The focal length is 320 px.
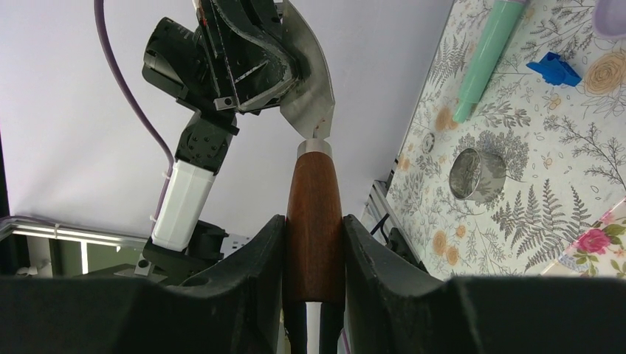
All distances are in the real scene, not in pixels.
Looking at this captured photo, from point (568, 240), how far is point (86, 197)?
983 mm

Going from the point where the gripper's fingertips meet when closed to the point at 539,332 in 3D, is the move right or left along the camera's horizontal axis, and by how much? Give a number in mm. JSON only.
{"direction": "right", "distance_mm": 23}

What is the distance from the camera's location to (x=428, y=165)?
59.4cm

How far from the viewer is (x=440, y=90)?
599mm

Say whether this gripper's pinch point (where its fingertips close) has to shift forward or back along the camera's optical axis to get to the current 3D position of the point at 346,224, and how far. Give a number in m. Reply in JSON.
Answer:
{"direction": "back", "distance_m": 0.019}

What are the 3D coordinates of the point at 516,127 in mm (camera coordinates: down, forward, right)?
(-66, 393, 248)

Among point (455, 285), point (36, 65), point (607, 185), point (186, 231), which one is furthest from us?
point (36, 65)

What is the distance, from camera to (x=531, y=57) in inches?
15.28

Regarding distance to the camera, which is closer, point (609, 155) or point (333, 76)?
point (609, 155)

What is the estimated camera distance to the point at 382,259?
3.35 inches

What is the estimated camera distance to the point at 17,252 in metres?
2.396

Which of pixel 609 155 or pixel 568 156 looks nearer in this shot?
pixel 609 155

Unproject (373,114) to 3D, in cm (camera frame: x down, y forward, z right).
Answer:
(-16.2, 78.6, 14.0)

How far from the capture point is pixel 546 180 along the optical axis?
0.337 metres

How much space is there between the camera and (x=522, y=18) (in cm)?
41.4

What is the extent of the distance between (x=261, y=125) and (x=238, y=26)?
20.66 inches

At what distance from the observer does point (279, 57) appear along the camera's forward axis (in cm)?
23.5

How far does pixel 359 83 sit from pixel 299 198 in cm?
66.5

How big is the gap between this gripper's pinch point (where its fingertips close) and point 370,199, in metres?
0.739

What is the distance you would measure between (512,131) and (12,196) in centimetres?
110.4

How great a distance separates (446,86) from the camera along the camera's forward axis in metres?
0.576

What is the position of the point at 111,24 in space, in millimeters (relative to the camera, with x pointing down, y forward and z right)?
(-319, 644, -417)

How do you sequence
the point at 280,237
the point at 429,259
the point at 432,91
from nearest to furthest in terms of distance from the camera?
the point at 280,237, the point at 429,259, the point at 432,91

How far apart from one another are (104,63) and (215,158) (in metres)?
0.484

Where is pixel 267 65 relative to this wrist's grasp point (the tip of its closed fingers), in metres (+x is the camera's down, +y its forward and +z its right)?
(-0.111, 0.107, -0.038)

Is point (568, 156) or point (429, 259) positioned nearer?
point (568, 156)

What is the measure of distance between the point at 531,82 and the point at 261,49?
0.330 m
